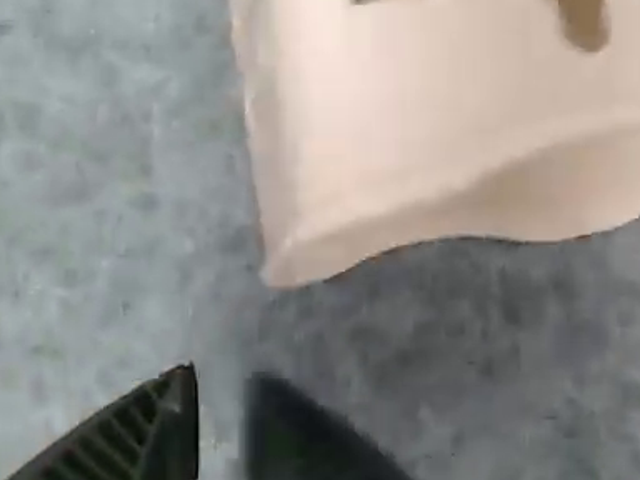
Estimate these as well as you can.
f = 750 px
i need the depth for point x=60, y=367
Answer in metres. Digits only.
0.158
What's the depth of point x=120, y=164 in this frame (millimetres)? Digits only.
168
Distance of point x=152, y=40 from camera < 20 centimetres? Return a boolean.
true
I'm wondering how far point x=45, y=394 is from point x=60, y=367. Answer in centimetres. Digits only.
0.6
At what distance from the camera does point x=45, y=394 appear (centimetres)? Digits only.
15.6
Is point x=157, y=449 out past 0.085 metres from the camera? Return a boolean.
true
